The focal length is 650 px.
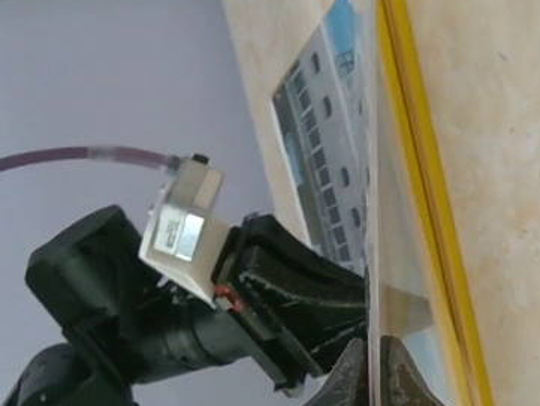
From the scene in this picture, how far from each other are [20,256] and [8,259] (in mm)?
13

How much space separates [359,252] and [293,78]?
0.602 ft

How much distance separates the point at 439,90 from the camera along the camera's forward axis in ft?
1.194

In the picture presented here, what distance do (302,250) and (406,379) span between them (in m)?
0.300

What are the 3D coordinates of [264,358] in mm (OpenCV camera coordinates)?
(-3, 95, 396)

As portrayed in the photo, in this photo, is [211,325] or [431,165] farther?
[211,325]

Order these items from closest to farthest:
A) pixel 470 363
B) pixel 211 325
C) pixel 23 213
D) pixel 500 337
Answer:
pixel 500 337 < pixel 470 363 < pixel 211 325 < pixel 23 213

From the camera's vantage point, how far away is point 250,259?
379 mm

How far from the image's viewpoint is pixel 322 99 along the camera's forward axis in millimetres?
555

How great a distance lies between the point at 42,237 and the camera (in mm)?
864

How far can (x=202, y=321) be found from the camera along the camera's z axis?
0.414m

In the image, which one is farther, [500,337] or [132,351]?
[132,351]

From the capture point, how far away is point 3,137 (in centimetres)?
87.4

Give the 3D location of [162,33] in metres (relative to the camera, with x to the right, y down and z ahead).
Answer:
(-0.136, -0.222, 0.923)

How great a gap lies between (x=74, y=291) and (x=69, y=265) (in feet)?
0.061

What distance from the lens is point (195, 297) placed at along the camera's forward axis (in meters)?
0.418

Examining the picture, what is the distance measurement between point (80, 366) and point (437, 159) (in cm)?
26.7

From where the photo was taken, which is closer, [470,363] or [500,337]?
[500,337]

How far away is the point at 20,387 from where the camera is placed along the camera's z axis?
45.7cm

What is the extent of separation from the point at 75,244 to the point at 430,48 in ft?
0.788

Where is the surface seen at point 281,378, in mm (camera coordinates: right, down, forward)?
(8, 109, 402)

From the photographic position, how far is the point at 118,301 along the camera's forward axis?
42.7 centimetres

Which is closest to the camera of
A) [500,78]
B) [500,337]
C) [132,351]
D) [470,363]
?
[500,78]
